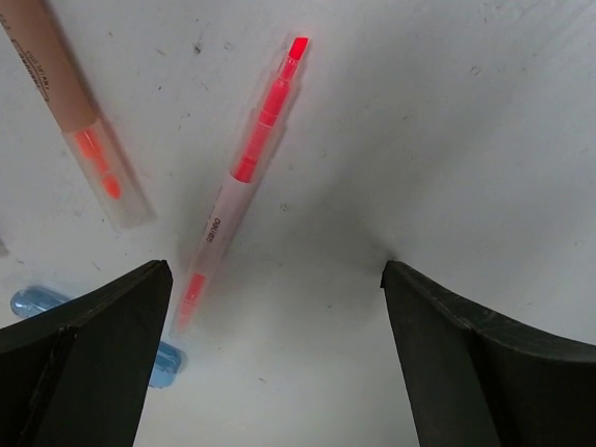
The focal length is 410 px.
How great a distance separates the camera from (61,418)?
8.1 centimetres

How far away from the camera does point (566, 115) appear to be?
0.11 metres

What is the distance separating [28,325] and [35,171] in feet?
0.27

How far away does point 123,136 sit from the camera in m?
0.13

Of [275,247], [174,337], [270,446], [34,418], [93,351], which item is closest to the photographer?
[34,418]

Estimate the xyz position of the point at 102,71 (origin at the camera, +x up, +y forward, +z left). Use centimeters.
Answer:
(4.5, 11.9, 5.8)

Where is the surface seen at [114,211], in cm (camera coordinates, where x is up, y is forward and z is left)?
(0.5, 15.2, 6.9)

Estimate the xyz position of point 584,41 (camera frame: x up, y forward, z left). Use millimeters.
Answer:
(43, 96, -68)

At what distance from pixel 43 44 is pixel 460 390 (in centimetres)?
13.7

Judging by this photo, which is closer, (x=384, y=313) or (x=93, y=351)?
(x=93, y=351)

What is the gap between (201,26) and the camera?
0.11 metres

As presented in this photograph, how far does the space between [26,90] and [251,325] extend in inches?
4.86

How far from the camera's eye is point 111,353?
0.10m

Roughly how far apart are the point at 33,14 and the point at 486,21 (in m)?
0.12

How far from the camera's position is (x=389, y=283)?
147 millimetres

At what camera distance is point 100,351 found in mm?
97

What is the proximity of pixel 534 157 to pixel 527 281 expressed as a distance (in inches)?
1.96

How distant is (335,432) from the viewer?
0.23 meters

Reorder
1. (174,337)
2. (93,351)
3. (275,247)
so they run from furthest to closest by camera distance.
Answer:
(174,337)
(275,247)
(93,351)

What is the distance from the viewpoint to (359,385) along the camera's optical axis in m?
0.20

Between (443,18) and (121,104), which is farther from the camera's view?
(121,104)

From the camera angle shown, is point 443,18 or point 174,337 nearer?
point 443,18

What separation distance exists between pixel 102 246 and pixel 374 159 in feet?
0.38
